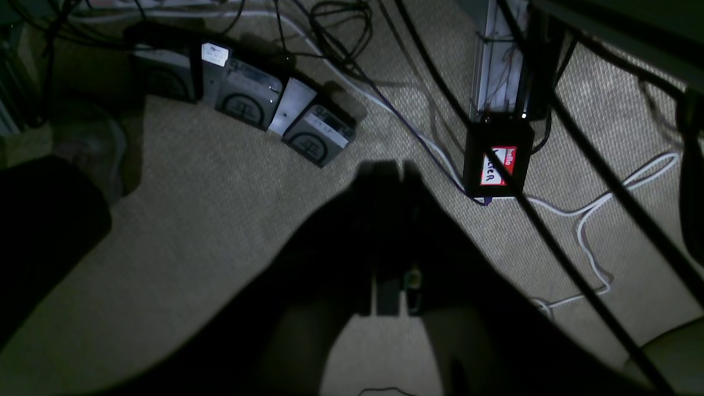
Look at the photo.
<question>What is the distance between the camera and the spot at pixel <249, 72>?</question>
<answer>About 59.5 centimetres.</answer>
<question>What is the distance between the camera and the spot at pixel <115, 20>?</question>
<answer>About 57.1 centimetres.</answer>
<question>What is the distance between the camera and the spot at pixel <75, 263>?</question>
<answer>About 65.1 centimetres.</answer>
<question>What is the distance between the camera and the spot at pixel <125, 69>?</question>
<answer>About 64.7 centimetres.</answer>
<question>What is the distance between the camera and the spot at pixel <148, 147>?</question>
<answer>About 73.7 centimetres.</answer>
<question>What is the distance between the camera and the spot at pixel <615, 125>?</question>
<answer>About 64.2 centimetres.</answer>
